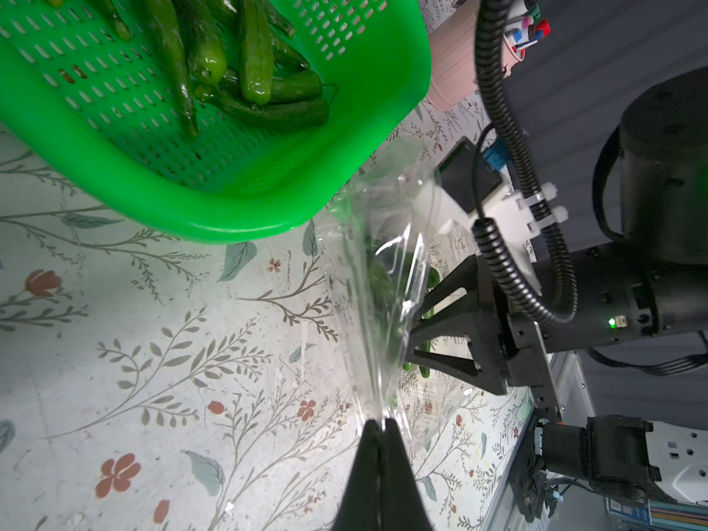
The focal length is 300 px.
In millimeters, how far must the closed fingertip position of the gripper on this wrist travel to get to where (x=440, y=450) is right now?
260

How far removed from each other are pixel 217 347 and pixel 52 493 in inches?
3.31

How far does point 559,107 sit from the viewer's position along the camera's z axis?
53.4 cm

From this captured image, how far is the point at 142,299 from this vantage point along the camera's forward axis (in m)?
0.176

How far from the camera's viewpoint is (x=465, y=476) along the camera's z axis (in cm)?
32.1

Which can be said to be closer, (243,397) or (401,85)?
(243,397)

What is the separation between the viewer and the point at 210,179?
0.207m

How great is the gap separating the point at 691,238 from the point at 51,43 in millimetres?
321

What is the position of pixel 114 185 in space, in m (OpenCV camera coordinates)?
(-0.073, -0.023, 0.098)

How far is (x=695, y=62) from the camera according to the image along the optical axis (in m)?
0.403

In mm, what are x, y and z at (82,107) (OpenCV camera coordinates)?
(-145, -80, 172)

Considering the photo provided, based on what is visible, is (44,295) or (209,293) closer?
(44,295)

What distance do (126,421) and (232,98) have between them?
0.633 feet

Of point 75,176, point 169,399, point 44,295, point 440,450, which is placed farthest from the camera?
point 440,450

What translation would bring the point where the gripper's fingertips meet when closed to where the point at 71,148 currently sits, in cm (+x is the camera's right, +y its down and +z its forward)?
(-9.0, -8.2, -0.2)

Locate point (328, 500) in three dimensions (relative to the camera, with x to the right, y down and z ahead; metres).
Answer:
(-0.018, 0.161, 0.220)

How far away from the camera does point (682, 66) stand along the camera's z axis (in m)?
0.413

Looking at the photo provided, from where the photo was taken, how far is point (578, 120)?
0.520 m

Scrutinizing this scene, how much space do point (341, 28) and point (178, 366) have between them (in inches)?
10.67

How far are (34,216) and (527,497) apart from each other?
537mm

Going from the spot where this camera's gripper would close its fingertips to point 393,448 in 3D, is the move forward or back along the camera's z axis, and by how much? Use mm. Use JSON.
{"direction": "back", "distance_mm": 17}

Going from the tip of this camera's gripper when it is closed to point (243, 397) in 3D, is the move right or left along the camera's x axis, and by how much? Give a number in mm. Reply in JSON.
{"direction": "left", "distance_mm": 78}

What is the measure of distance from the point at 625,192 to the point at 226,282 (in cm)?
23.0

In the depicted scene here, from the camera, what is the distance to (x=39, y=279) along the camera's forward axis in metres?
0.153

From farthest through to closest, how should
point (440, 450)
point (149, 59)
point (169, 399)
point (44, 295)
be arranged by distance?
1. point (440, 450)
2. point (149, 59)
3. point (169, 399)
4. point (44, 295)

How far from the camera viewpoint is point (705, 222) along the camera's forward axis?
108 millimetres
